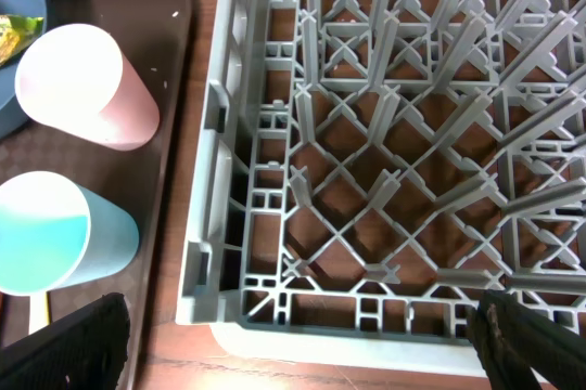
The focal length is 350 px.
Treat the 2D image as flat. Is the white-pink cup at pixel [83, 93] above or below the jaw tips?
The white-pink cup at pixel [83, 93] appears above the jaw tips in the 2D image.
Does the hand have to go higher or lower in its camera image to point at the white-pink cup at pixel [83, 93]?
From the wrist cam's viewpoint, getting the tool on the white-pink cup at pixel [83, 93] means going up.
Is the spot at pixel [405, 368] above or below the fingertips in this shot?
In the shot, the spot at pixel [405, 368] is below the fingertips.
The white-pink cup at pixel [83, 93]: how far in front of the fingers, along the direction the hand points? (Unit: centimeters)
In the pointing direction, the distance still to close between the jaws and the white-pink cup at pixel [83, 93] is 19.8cm.
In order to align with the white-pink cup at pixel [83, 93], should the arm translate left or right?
Compared with the jaws, the white-pink cup at pixel [83, 93] is off to the left.
